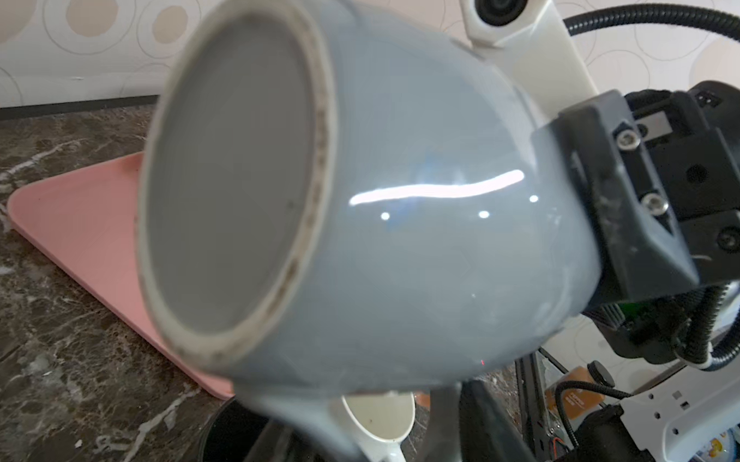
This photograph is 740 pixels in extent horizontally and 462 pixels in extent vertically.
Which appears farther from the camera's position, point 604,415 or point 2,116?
point 604,415

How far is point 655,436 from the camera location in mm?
396

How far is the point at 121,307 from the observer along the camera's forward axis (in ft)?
1.086

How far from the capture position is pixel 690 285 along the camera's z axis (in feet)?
0.357

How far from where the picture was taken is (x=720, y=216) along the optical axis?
12.0cm

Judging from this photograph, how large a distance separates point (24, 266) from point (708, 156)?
0.441 m

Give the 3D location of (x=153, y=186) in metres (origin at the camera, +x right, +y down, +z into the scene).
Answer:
(-0.040, -0.008, 0.069)

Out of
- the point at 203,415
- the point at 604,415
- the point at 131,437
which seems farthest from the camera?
the point at 604,415

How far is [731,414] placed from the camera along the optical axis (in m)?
0.355

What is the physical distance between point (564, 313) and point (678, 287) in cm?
4.1

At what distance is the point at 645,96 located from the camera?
144 mm

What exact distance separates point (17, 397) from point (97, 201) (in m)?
0.180

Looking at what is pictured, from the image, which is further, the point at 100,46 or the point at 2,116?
the point at 100,46

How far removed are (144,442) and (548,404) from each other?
590mm

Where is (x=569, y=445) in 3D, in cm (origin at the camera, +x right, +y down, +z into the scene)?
(30.8, 30.5, 58.2)

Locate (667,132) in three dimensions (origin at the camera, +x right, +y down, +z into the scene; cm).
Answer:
(11.5, -3.6, 13.3)

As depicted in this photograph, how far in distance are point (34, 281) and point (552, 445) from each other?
25.27 inches

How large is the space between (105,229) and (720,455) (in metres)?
1.051

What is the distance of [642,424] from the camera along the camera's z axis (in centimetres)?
41.0

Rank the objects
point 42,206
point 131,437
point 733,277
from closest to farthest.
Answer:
point 733,277, point 131,437, point 42,206

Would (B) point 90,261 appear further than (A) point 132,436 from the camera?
Yes

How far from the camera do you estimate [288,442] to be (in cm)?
7.8

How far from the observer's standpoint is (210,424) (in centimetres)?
22.4
